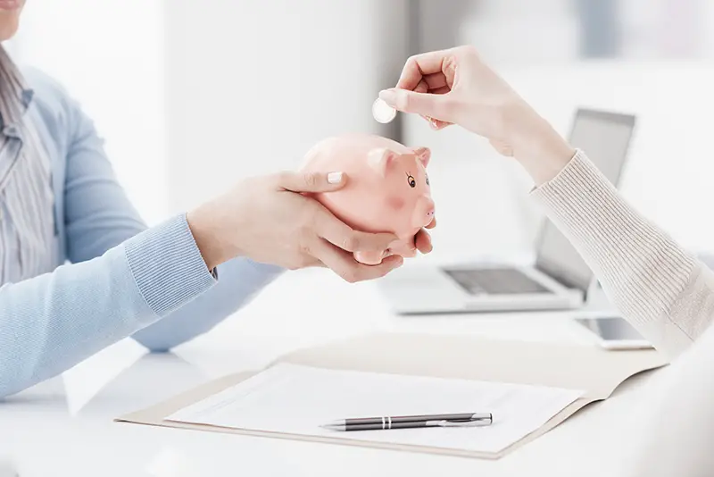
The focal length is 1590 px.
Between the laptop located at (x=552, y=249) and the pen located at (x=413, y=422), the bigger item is the laptop.
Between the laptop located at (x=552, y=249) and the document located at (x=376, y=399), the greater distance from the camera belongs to the laptop.
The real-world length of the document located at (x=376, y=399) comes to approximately 33 cm.
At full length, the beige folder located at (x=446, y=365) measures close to 50 cm.
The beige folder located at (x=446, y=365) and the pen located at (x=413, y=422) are 20 cm apart.
